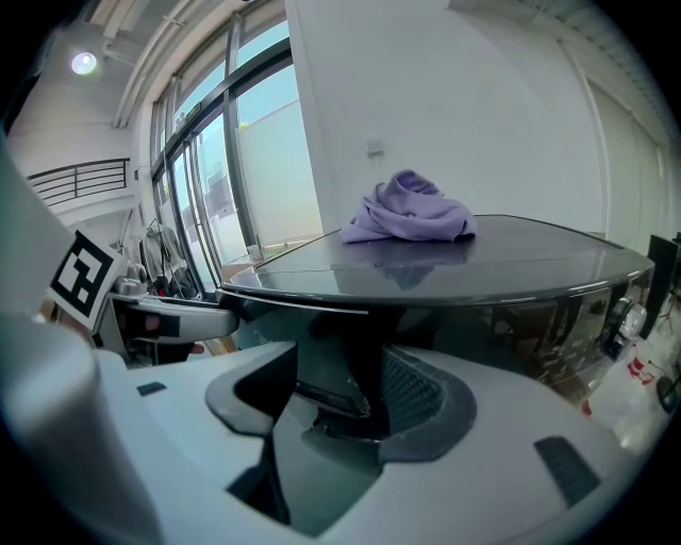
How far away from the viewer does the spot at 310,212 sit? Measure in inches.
Close to 47.7in.
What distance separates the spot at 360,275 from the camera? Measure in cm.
It's roughly 12.0cm from the lens.
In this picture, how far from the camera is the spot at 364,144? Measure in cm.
Close to 73.2cm.
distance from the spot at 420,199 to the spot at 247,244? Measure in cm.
approx 167.8cm
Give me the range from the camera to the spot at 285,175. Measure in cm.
Roughly 117.0cm.
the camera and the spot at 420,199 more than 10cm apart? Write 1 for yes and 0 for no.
1
